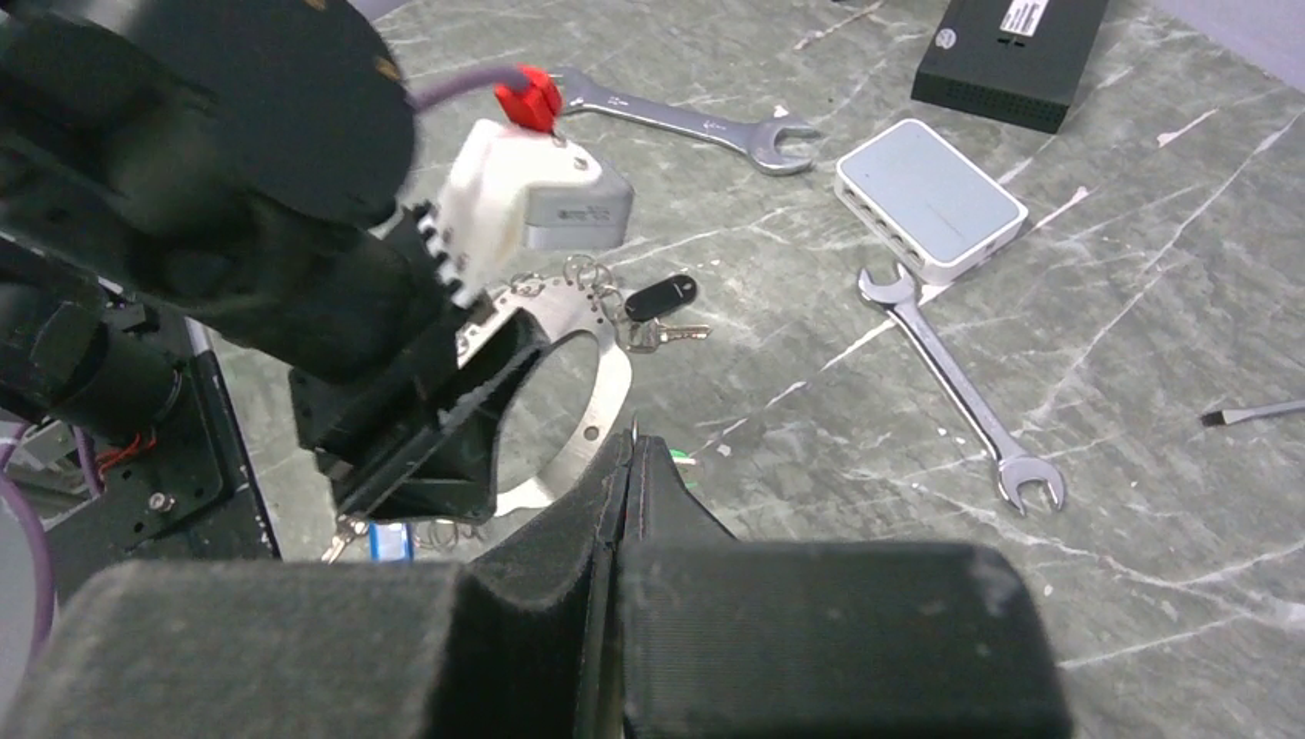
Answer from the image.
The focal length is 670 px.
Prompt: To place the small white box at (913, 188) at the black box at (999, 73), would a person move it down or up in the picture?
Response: up

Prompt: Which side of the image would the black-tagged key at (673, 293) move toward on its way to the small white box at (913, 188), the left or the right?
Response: right

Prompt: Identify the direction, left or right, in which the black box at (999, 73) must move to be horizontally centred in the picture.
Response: left

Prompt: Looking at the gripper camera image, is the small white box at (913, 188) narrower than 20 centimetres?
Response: Yes

